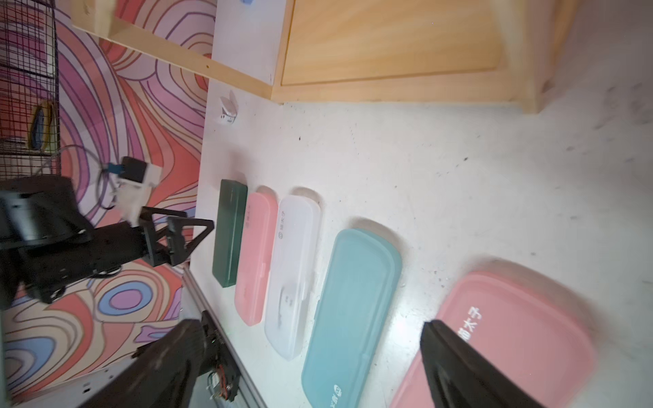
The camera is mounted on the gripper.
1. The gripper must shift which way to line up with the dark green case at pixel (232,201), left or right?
Left, no doubt.
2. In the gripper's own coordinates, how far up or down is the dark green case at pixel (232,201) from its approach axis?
Move 11 cm down.
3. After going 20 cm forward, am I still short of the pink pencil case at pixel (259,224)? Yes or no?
yes
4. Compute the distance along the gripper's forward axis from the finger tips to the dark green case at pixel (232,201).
Close to 33 cm.
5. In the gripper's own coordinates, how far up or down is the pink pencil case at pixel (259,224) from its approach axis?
Move the gripper 11 cm down.
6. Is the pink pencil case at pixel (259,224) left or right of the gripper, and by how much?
It's 10 cm to the left.
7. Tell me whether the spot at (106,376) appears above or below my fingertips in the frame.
In the frame, the spot at (106,376) is below the fingertips.
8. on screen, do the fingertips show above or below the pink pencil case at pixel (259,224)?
In the image, the fingertips are below the pink pencil case at pixel (259,224).
